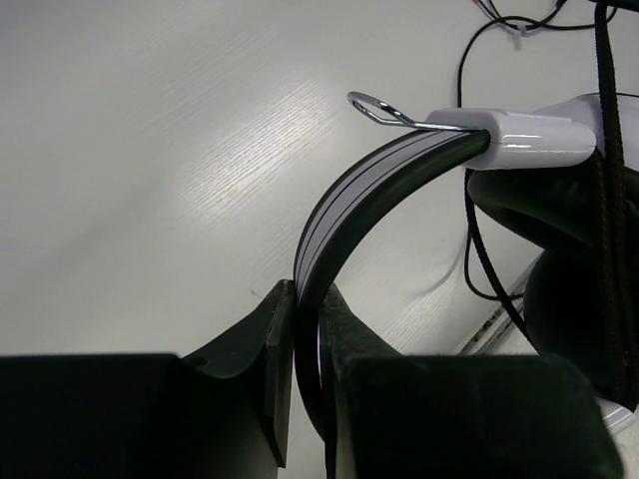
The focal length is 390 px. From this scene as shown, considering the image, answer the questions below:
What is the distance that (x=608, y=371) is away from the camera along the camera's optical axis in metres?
0.158

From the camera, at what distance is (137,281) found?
0.362 m

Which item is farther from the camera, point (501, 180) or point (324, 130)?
point (324, 130)

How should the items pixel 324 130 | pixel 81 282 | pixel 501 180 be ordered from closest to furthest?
pixel 501 180, pixel 81 282, pixel 324 130

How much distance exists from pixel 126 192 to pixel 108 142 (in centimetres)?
5.3

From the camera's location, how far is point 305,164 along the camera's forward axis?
414 mm

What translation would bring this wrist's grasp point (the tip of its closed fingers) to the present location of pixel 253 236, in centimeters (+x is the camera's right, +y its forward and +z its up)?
(-6.3, 24.2, 2.5)

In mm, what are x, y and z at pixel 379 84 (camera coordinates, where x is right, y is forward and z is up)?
(66, 446, 184)

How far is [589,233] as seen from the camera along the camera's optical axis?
126 millimetres

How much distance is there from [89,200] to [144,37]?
178 mm

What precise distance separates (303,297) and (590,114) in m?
0.107

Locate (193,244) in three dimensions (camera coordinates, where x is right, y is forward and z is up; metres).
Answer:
(-0.125, 0.378, 0.000)

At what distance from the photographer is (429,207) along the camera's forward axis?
1.433 feet

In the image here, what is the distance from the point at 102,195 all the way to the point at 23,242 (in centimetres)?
7.8

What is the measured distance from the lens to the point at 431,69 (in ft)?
1.522

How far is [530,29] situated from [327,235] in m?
0.546

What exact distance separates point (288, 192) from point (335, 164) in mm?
62

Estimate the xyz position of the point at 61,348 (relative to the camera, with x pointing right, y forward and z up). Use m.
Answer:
(-0.230, 0.341, -0.092)

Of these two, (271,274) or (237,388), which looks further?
(271,274)

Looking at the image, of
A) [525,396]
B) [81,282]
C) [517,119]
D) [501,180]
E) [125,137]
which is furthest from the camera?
[125,137]

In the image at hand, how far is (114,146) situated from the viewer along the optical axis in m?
0.375

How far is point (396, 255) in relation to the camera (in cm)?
42.0

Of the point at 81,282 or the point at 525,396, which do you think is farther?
the point at 81,282

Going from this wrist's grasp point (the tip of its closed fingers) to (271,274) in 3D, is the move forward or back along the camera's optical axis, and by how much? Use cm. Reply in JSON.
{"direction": "forward", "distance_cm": 24.0}

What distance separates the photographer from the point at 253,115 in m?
0.410

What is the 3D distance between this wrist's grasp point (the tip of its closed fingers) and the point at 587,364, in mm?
127

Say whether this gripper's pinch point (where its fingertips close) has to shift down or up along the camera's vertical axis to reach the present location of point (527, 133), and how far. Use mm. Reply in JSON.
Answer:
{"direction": "up", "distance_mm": 47}
